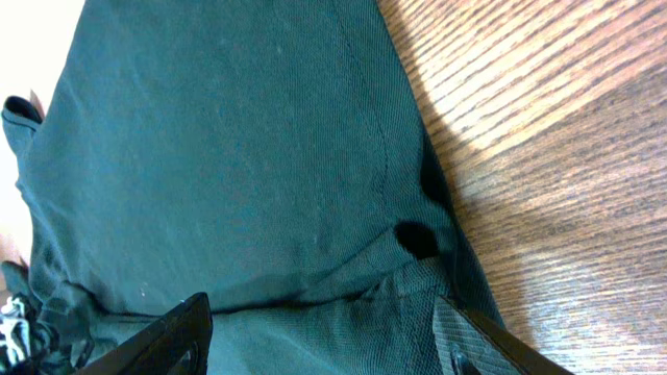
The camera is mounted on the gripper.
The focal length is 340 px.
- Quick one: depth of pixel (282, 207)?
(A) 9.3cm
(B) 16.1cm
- B
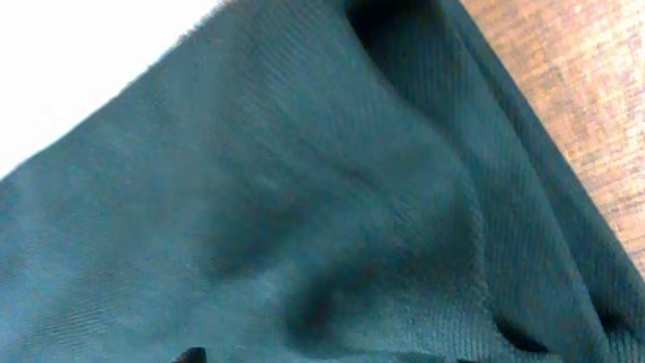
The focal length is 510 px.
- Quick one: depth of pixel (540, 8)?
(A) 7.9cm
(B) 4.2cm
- A
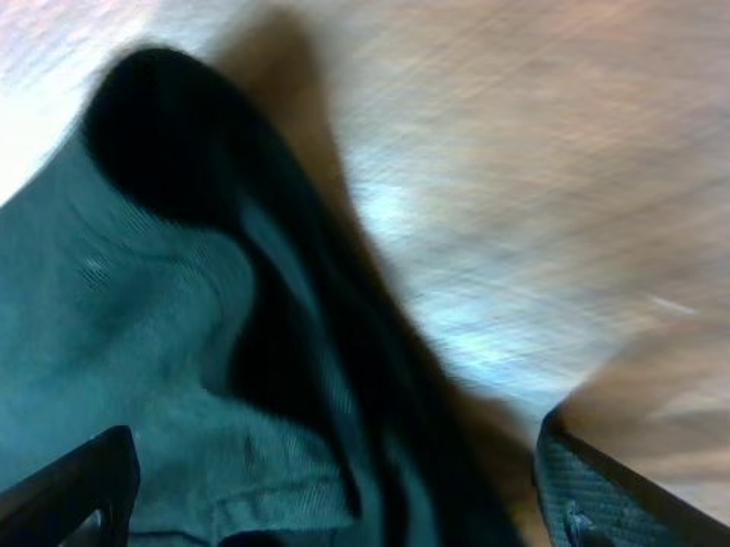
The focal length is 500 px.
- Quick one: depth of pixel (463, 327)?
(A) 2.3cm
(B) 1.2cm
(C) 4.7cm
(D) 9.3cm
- D
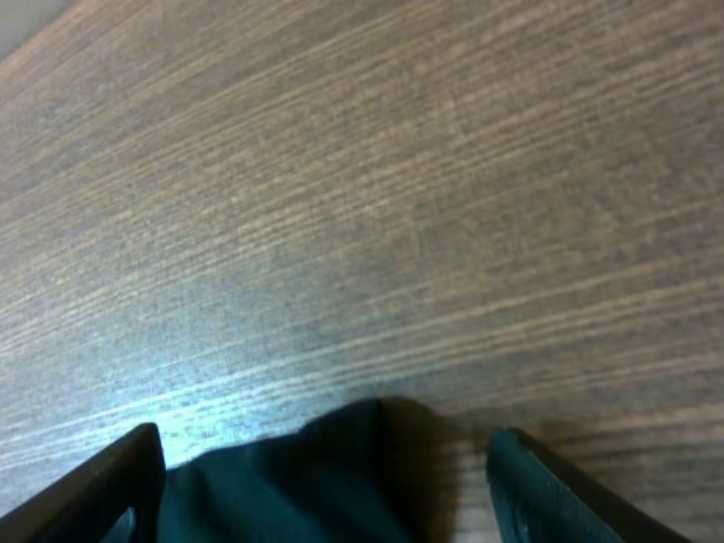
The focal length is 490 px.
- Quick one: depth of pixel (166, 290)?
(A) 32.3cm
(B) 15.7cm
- B
